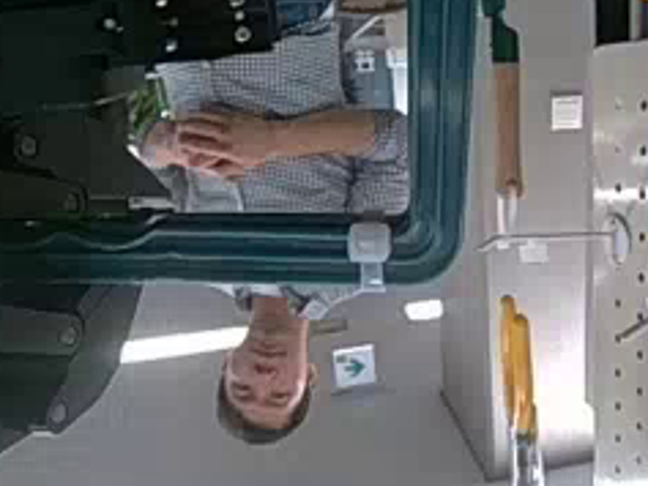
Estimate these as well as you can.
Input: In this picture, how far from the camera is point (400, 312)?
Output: 371.8 centimetres
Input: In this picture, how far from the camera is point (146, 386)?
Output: 347.1 centimetres
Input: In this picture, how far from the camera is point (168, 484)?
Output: 277.7 centimetres
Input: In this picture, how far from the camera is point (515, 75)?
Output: 36.3 centimetres
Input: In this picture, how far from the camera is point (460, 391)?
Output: 287.0 centimetres
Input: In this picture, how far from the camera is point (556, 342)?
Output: 230.0 centimetres
